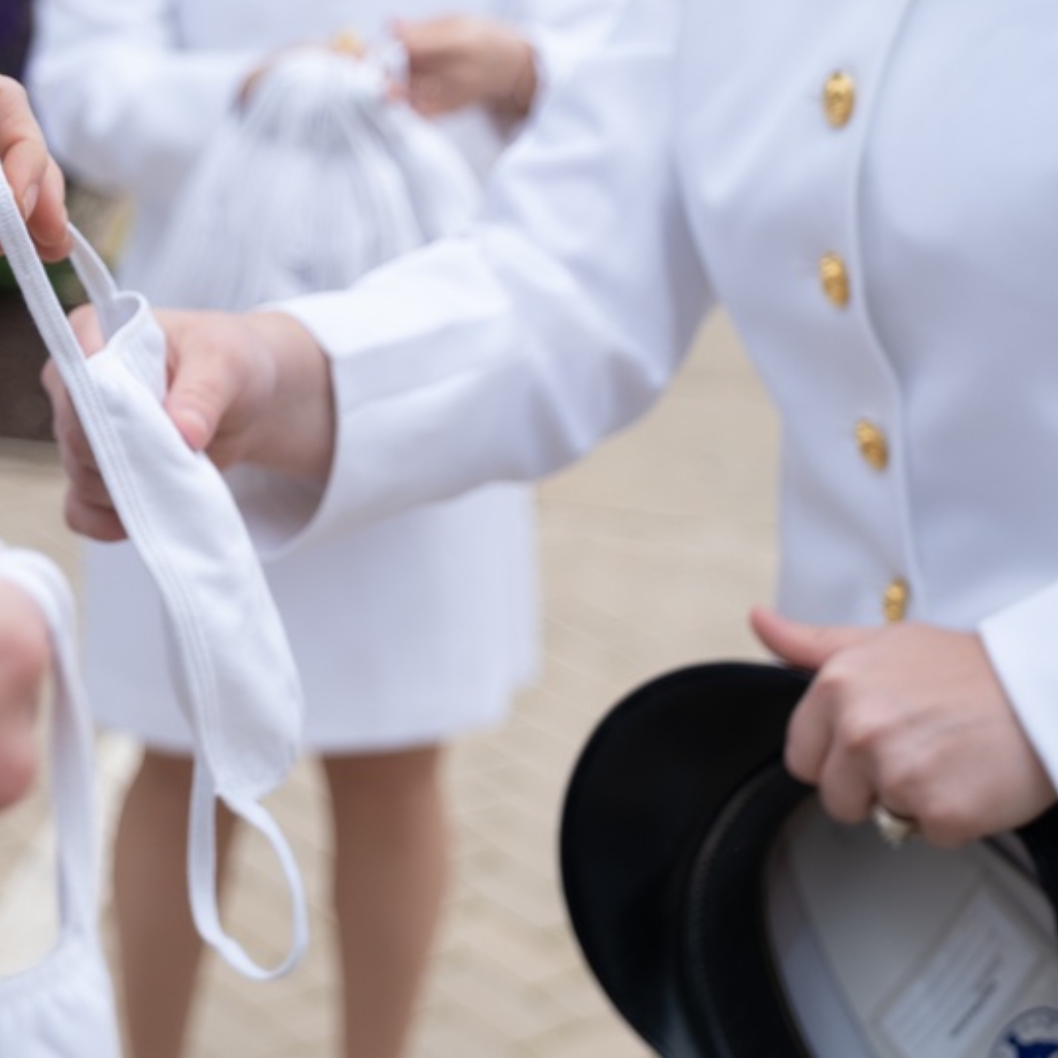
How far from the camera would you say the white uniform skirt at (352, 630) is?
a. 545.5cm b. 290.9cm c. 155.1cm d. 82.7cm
b
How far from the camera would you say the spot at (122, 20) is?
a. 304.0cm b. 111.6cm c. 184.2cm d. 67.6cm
a
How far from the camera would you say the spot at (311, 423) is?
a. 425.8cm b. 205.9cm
b
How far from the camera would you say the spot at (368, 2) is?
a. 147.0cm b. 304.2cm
b
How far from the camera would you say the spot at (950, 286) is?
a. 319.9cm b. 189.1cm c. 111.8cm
b
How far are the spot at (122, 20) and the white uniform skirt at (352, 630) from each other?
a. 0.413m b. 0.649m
b
